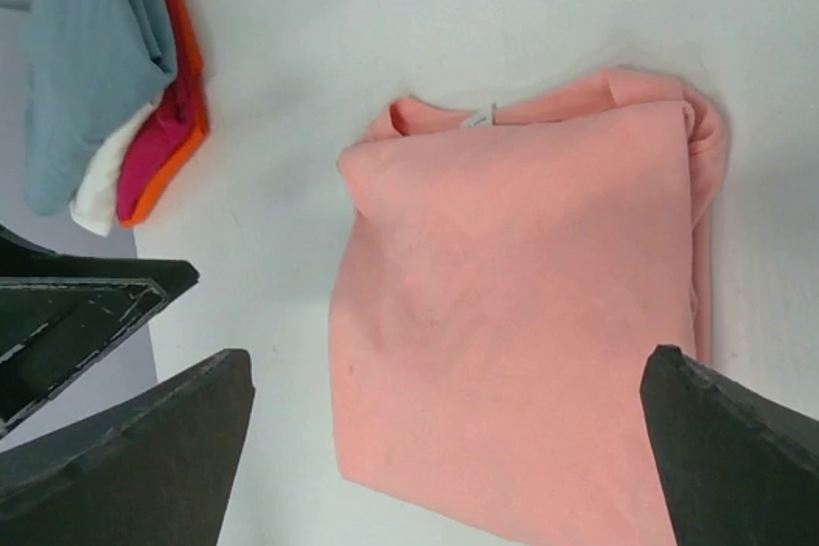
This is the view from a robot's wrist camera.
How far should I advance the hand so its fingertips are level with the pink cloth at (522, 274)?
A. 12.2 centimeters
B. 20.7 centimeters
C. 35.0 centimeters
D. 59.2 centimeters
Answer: A
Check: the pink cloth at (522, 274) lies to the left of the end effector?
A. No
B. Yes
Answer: A
